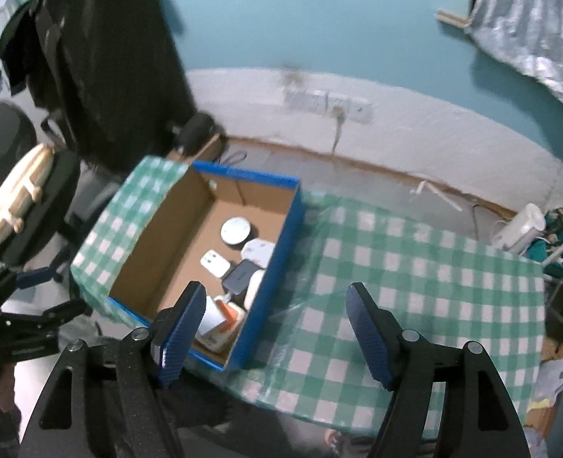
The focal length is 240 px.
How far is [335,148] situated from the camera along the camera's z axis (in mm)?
1033

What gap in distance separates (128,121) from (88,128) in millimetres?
191

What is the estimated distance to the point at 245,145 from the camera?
1.217 metres

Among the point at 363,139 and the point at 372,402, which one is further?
the point at 363,139

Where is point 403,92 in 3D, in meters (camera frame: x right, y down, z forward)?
(0.433, -0.475, 0.675)

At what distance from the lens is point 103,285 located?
44.6cm

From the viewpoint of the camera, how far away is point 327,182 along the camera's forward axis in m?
1.038

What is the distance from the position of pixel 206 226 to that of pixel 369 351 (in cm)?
47.0

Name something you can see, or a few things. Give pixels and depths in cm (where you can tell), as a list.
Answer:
- dark power bank [241, 277]: 39.2 cm
- round grey puck [236, 230]: 46.0 cm
- green checked table [424, 277]: 40.2 cm
- white plug adapter [215, 263]: 39.3 cm
- blue-rimmed cardboard box [282, 245]: 37.6 cm
- white oblong case [255, 291]

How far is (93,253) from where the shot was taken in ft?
1.628

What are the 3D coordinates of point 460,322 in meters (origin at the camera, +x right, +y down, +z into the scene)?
(0.344, 0.180, 0.346)

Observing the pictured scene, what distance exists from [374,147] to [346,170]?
17.5 cm

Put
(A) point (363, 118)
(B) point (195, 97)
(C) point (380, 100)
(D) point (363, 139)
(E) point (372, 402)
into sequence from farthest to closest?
(B) point (195, 97), (D) point (363, 139), (A) point (363, 118), (C) point (380, 100), (E) point (372, 402)

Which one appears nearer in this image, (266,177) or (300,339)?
(300,339)

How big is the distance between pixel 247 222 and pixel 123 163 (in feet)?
2.579

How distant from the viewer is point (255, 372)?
1.108 ft

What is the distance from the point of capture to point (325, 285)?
1.319 ft

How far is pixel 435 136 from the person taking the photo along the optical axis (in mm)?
753
